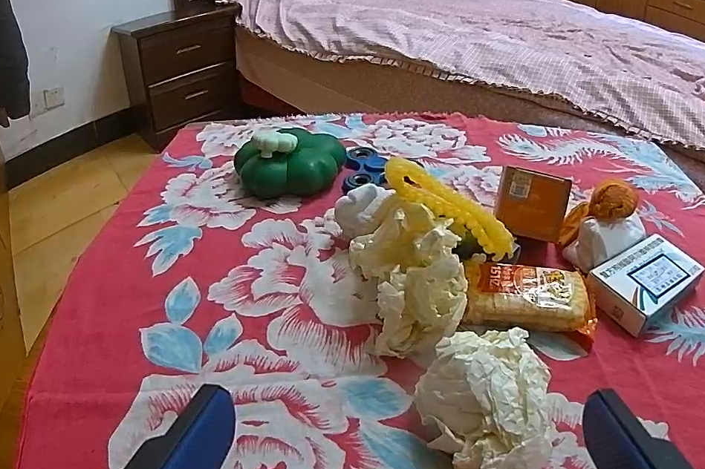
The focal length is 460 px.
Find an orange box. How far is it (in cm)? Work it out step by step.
Pixel: (533, 199)
Endpoints: (498, 196), (565, 212)
Size in the image = sqrt((565 - 498)^2 + (212 - 196)^2) = 69 px
Real size ≈ 4.5 cm
Depth = focal length * real size / size in the image = 460 * 4.5 / 69 = 30.0 cm
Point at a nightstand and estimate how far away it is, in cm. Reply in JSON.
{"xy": [178, 56], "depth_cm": 141.8}
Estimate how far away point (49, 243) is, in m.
1.142
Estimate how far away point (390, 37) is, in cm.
114.4
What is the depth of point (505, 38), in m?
1.109
